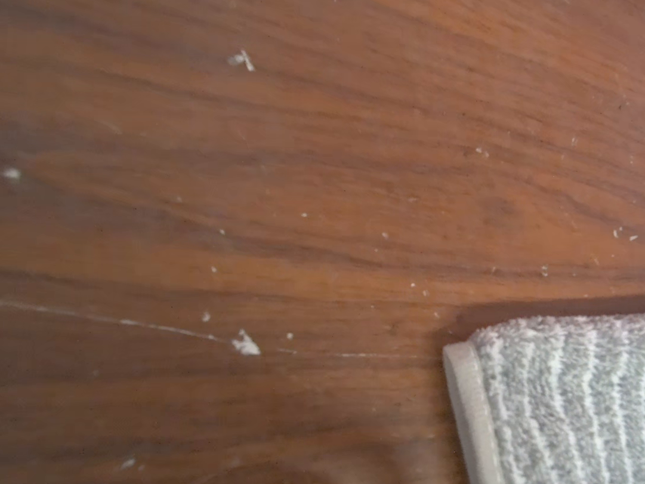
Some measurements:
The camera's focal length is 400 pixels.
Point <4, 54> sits 108 mm from the camera.
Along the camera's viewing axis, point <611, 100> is 152 mm out.
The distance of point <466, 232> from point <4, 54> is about 115 mm.
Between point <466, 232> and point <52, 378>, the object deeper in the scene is point <466, 232>.
